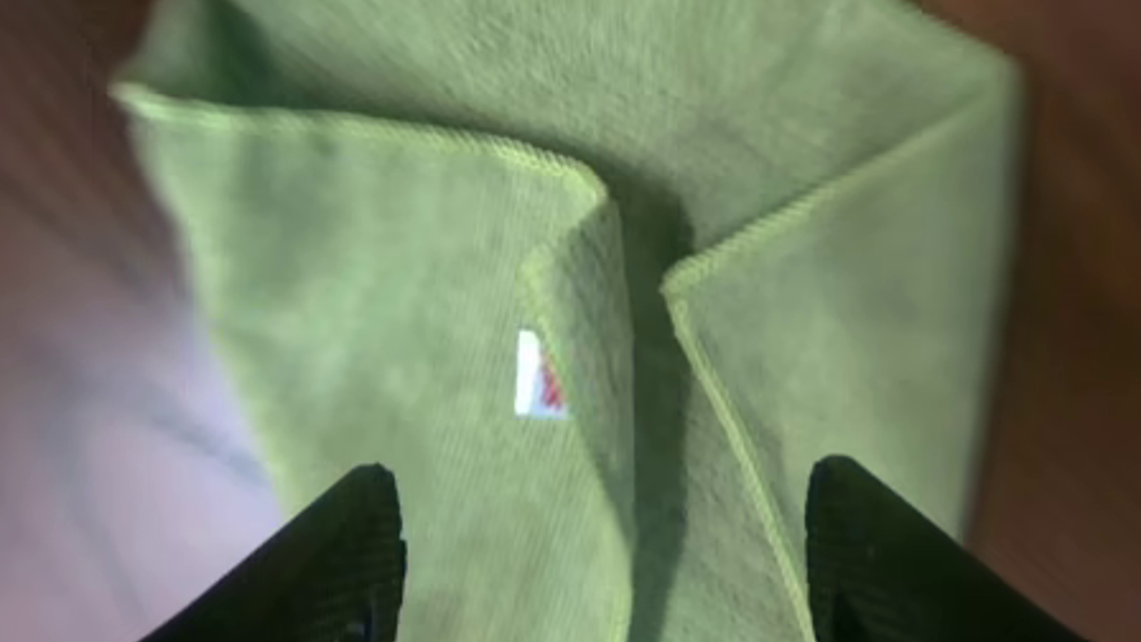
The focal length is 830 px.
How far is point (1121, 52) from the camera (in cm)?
19.6
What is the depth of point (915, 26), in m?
0.20
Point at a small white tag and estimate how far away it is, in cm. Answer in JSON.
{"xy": [541, 403], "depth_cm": 21.9}
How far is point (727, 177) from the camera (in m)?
0.21
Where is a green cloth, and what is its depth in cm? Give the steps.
Location: (531, 100)
Edges: (179, 226), (1007, 226)
Size in pixels = 1007 - 179 = 828 px
Actual size: about 22.0 cm
Distance from the camera = focal length * actual size / size in pixels = 830 * 22.0 / 828 = 22.1 cm
